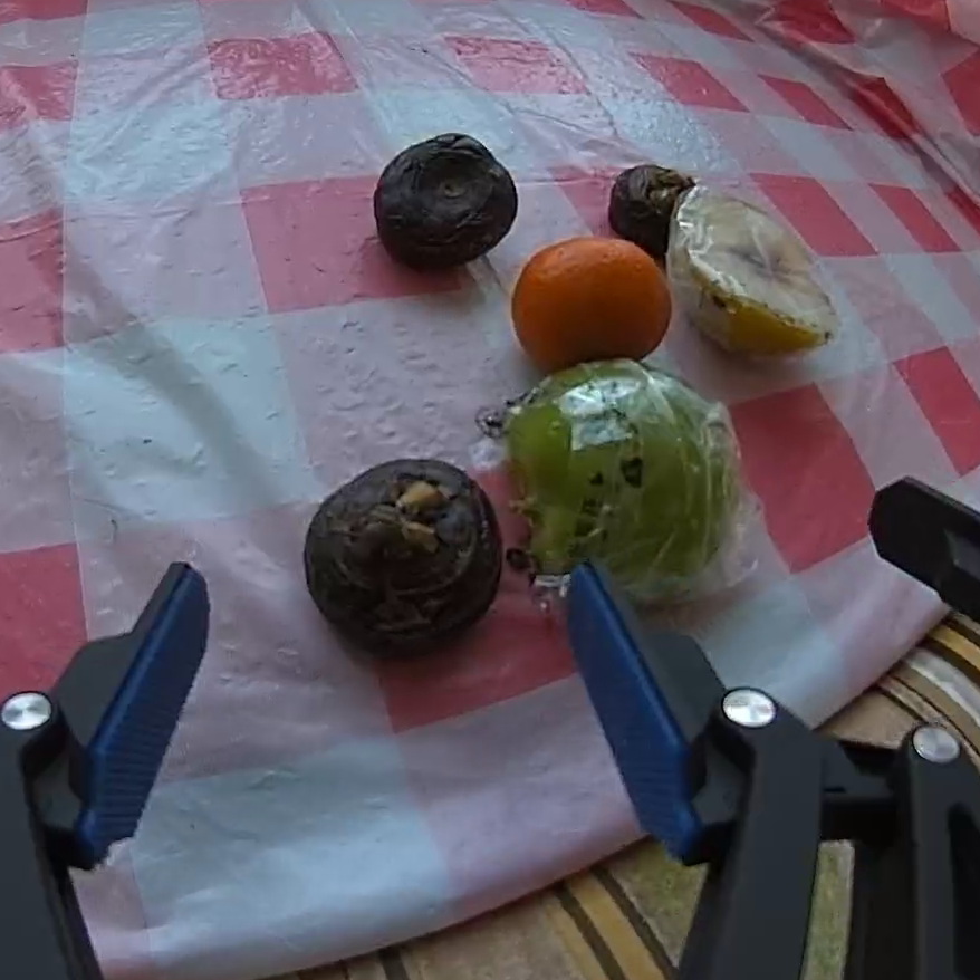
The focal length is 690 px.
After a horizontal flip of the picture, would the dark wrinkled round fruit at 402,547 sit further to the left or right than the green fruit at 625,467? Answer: right
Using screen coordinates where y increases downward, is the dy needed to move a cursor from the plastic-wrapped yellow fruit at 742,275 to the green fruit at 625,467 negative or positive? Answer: positive
